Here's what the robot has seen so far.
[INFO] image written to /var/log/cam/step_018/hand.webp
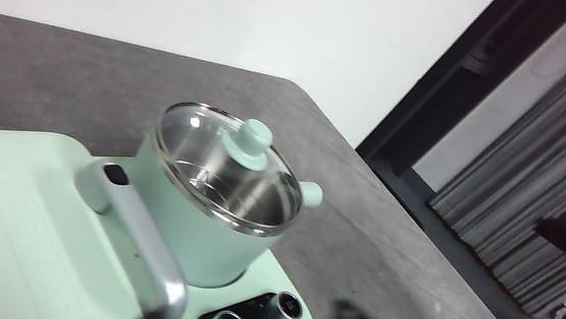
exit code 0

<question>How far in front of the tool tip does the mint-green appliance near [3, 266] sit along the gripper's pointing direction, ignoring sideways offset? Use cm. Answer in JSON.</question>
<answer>{"estimate_cm": 15.2}</answer>
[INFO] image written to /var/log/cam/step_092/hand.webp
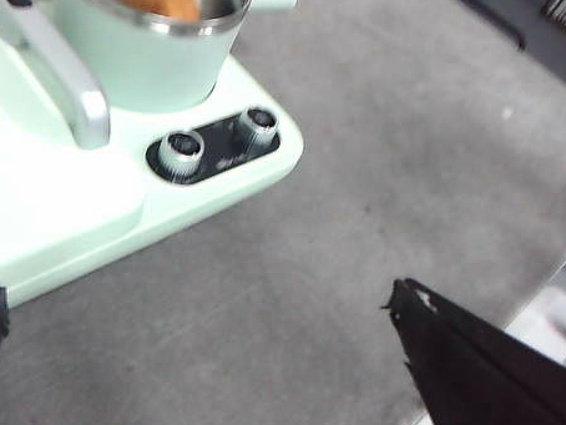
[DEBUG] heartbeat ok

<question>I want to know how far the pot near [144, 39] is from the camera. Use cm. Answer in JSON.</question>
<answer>{"estimate_cm": 41.2}</answer>
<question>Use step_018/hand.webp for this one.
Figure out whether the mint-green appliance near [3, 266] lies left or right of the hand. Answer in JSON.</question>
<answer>{"estimate": "left"}</answer>
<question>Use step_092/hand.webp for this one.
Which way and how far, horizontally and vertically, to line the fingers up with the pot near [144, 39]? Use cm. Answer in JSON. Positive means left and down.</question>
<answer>{"left_cm": 4.3, "down_cm": -1.2}</answer>
